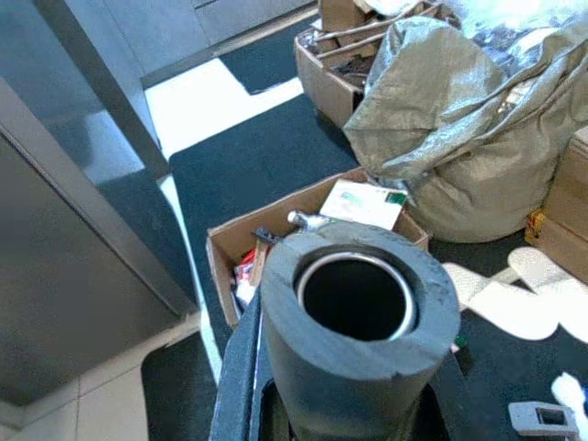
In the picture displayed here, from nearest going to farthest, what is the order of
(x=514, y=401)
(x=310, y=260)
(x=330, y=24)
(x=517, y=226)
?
(x=310, y=260) → (x=514, y=401) → (x=517, y=226) → (x=330, y=24)

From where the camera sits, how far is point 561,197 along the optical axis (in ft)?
2.511

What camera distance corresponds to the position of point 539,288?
0.821 meters

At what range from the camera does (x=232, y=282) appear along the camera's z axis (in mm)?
964

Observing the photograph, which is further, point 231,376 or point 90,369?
point 90,369

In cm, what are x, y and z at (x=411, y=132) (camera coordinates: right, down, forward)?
(25.1, -17.8, 80.8)

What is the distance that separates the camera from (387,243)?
69 millimetres

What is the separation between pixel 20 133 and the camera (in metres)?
0.619

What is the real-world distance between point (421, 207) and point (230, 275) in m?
0.510

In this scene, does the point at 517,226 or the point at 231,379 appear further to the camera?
the point at 517,226

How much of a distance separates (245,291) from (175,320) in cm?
23.6

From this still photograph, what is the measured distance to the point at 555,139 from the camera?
0.735m

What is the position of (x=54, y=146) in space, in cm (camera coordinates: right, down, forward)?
(-41.9, -11.9, 64.7)

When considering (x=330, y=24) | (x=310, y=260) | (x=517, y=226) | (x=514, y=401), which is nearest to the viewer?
(x=310, y=260)

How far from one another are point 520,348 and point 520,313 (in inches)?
3.06

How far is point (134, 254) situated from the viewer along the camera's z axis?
2.735ft

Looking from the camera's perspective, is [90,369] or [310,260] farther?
[90,369]

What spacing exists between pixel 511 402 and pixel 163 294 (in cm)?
78.5

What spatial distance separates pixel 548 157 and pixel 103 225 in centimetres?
91.0

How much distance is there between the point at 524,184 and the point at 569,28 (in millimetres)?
300

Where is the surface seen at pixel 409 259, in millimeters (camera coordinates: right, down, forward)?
(21, 8, 67)

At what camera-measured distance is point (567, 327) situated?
0.752 metres

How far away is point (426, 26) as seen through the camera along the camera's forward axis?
80.5 cm
